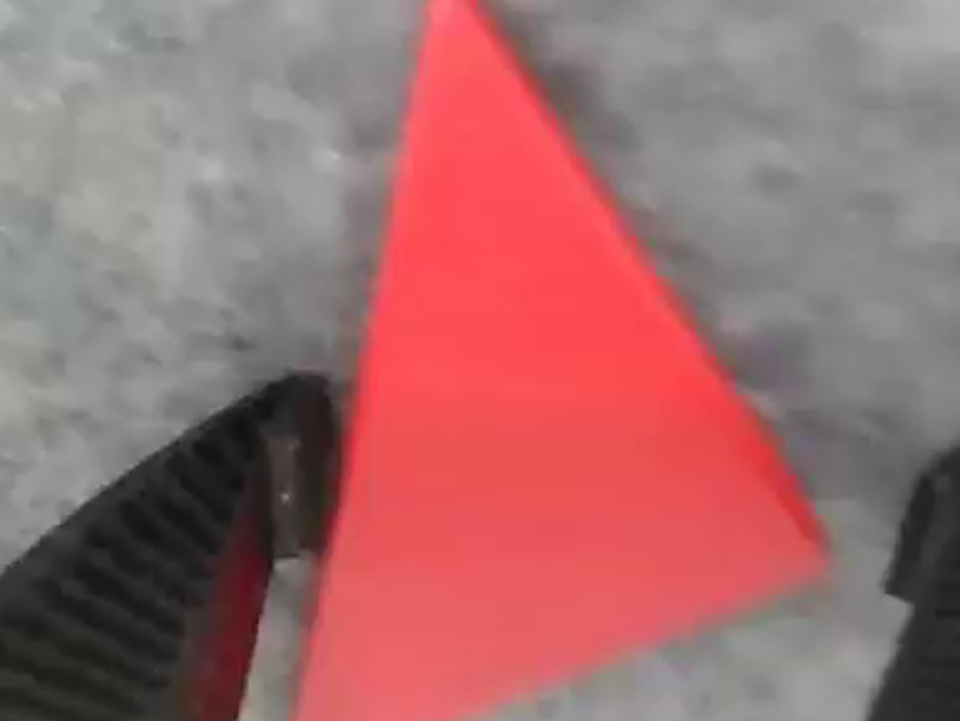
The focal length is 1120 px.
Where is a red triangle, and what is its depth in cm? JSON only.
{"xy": [563, 498], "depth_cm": 11.6}
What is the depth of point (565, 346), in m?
0.110
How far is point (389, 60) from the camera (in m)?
0.104
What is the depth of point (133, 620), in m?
0.090
